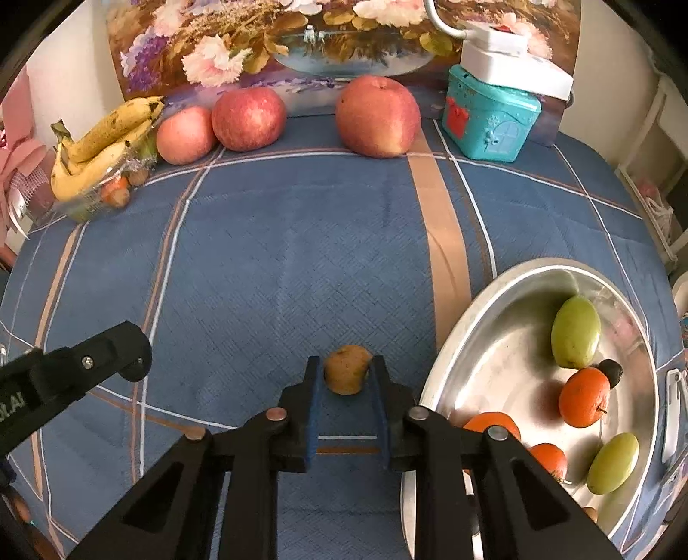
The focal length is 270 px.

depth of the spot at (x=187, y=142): 20.4cm
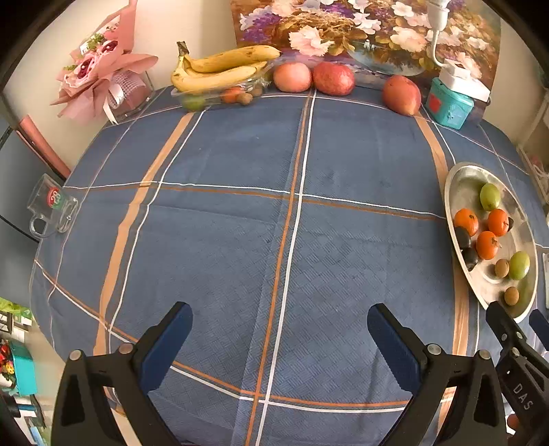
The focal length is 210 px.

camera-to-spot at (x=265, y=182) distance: 24.7cm
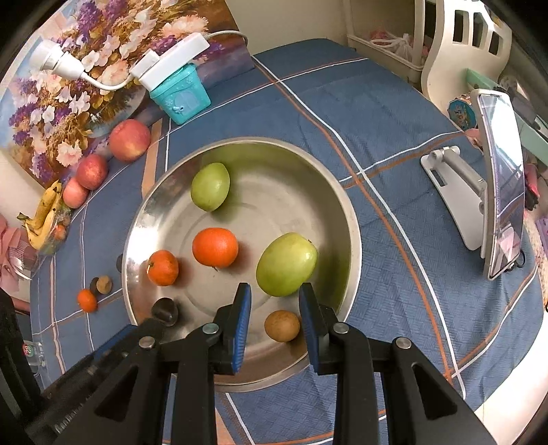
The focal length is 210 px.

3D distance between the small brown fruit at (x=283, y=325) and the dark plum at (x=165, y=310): 11.4cm
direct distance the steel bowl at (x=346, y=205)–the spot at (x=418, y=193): 9.1cm
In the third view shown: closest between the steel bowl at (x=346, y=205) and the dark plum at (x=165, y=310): the steel bowl
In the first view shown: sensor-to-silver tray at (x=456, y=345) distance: 11.3cm
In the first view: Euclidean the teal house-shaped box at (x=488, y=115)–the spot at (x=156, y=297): 31.4cm
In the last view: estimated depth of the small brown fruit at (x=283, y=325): 14.3cm
